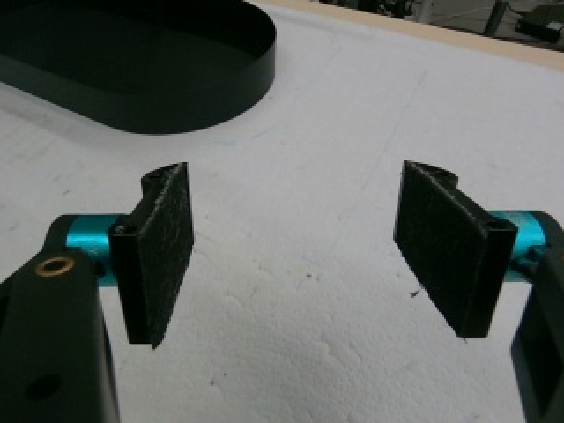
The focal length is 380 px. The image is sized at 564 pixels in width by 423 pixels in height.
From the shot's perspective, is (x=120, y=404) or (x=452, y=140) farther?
(x=452, y=140)

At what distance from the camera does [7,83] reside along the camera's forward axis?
282mm

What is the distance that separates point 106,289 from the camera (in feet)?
0.564

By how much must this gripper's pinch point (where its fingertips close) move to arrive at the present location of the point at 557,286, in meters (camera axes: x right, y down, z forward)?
(0.043, 0.006, -0.047)

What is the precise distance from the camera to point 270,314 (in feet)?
0.546

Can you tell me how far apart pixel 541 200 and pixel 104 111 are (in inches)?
10.32

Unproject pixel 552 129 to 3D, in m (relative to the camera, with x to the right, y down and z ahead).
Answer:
(0.174, -0.053, 0.254)

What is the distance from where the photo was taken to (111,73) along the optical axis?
0.296 metres

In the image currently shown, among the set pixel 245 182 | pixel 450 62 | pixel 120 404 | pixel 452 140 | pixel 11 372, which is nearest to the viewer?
pixel 11 372

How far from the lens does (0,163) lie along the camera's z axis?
22.7cm

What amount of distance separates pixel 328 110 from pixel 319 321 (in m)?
0.155

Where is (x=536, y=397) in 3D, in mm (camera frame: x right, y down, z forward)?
(44, 32, 68)

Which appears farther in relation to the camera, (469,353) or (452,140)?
(452,140)

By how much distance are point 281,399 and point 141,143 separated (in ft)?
0.569

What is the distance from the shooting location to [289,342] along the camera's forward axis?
15.9 cm

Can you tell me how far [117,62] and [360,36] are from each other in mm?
207

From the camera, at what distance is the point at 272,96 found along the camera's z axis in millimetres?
275

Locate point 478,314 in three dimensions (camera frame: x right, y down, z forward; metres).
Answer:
(0.041, 0.021, 0.081)

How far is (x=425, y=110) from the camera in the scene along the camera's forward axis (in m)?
0.266

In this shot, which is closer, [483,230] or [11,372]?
[11,372]

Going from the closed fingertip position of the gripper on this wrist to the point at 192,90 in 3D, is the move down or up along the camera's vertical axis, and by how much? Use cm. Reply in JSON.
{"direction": "up", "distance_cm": 7.9}

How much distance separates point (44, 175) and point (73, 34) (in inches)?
7.47

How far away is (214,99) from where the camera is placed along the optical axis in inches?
9.33

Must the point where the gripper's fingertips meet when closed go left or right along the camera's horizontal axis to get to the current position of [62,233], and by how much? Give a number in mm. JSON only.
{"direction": "left", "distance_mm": 52}

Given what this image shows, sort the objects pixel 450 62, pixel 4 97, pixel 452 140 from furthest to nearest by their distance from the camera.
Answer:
pixel 450 62
pixel 4 97
pixel 452 140

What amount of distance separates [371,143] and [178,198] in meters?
0.168

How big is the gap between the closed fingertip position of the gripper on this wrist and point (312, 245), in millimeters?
80
